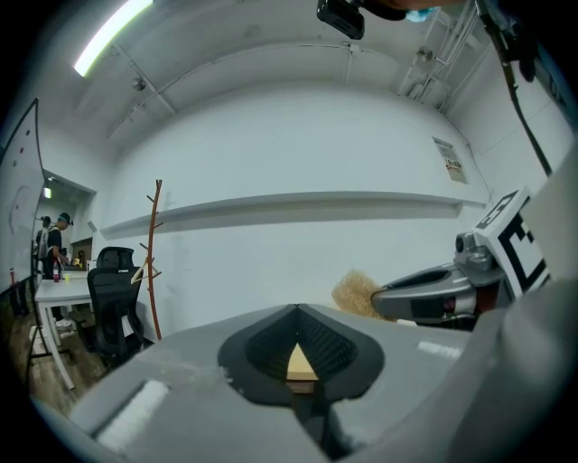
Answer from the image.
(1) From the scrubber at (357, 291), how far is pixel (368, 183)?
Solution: 896 millimetres
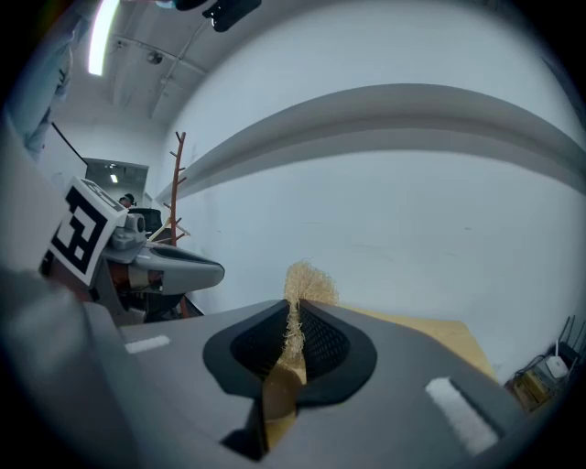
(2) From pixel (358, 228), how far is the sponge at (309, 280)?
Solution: 404 millimetres
